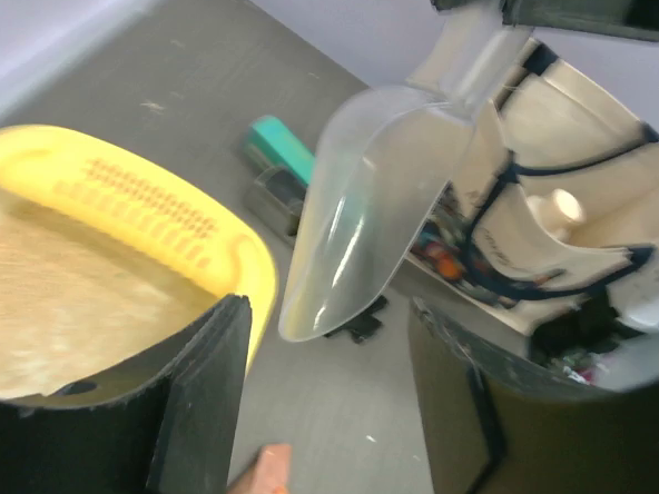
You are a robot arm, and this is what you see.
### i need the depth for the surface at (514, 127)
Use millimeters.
565 millimeters.

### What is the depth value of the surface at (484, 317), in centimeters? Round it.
63 centimeters.

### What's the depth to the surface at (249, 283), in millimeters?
384 millimeters.

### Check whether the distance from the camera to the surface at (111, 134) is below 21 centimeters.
Nope.

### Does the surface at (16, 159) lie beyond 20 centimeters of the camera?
Yep.

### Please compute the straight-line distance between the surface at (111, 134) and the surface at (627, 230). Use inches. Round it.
24 inches.

